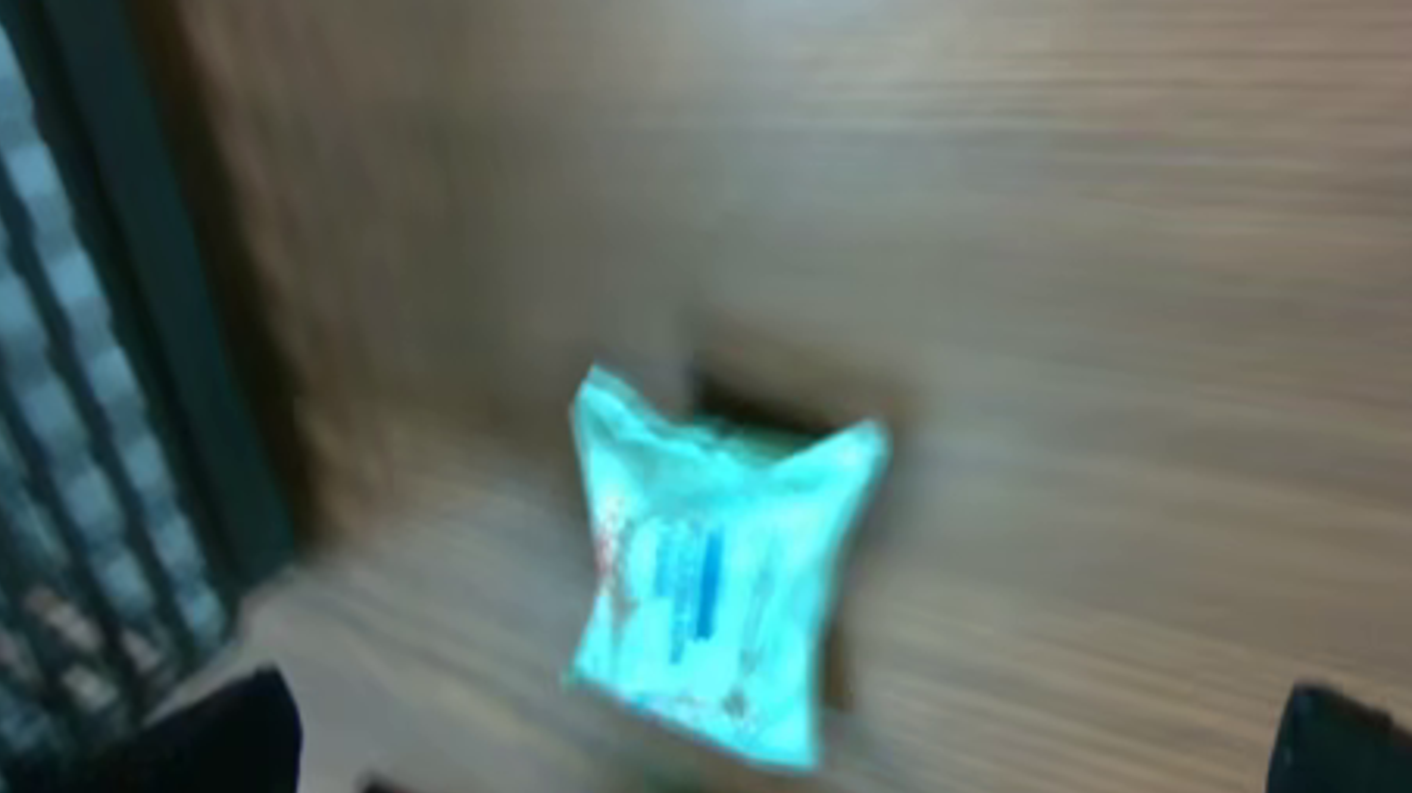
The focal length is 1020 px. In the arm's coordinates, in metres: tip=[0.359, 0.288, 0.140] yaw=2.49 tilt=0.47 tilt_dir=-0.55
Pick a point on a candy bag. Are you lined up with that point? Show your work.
Candy bag: pixel (720, 504)
Spot straight below the gripper: (1109, 232)
Offset right in the picture ≈ -0.075 m
Offset up in the picture ≈ -0.071 m
Picture right, in the arm's axes = (cos(yaw), sin(yaw)) = (cos(2.49), sin(2.49)) = (-0.795, 0.606)
Picture up, in the arm's axes = (-sin(yaw), cos(yaw)) = (-0.606, -0.795)
Move = offset right × picture right + offset up × picture up = -0.075 × (-0.795, 0.606) + (-0.071) × (-0.606, -0.795) = (0.103, 0.011) m
New position = tip + move = (0.359, 0.288) + (0.103, 0.011) = (0.462, 0.299) m
Length of the move = √(0.103² + 0.011²) = 0.104 m
Lined up (within 0.02 m)? 0.104 ≥ 0.02, so no
